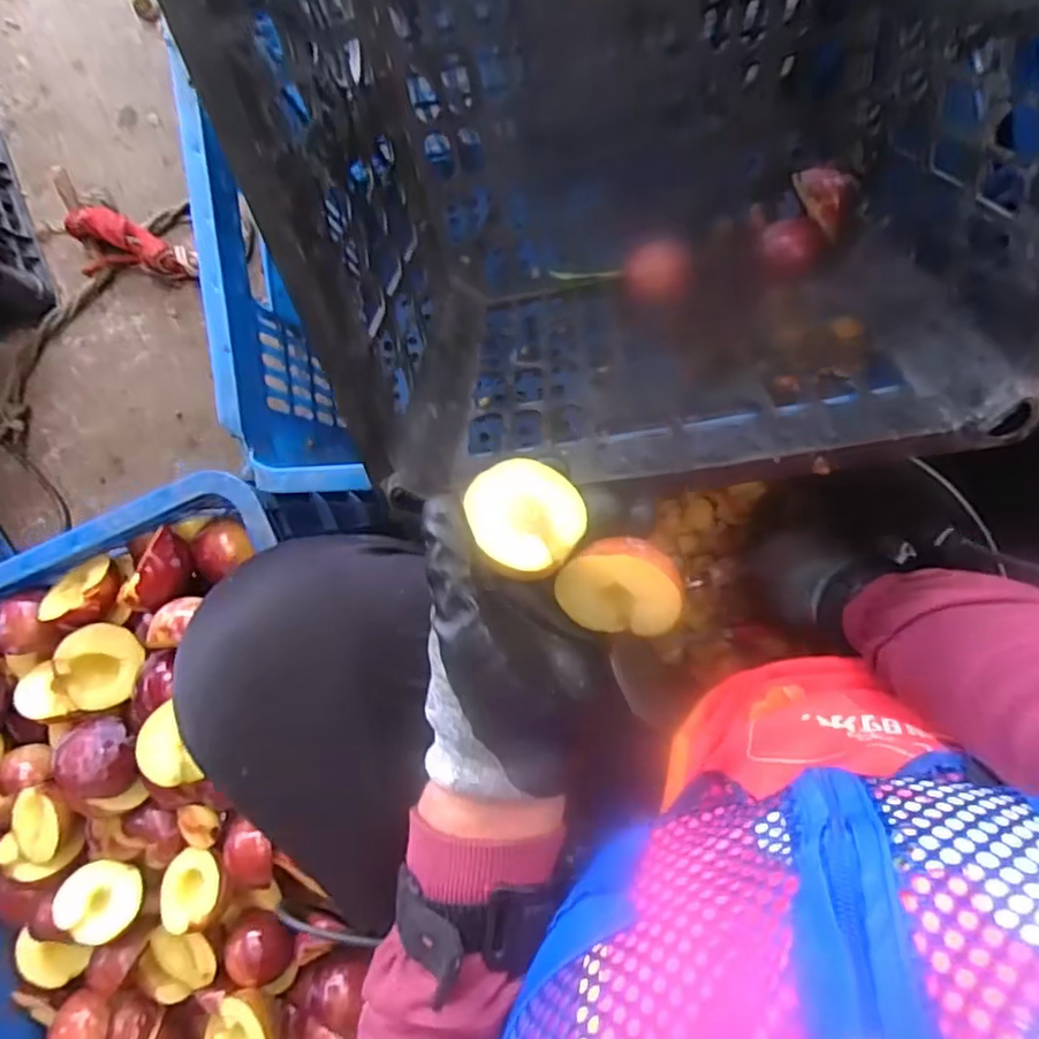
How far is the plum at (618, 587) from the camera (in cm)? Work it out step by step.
Endpoints: (553, 590), (684, 590)
Real span ≈ 5.8 cm
Span in pixels = 684 − 553 = 131 px
Focal length ≈ 670 px
Distance = focal length × real span ÷ span in pixels = 670 × 5.8 ÷ 131 = 29.7 cm
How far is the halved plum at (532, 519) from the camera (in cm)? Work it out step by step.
Endpoints: (465, 517), (588, 517)
Real span ≈ 5.3 cm
Span in pixels = 588 − 465 = 123 px
Distance = focal length × real span ÷ span in pixels = 670 × 5.3 ÷ 123 = 28.9 cm
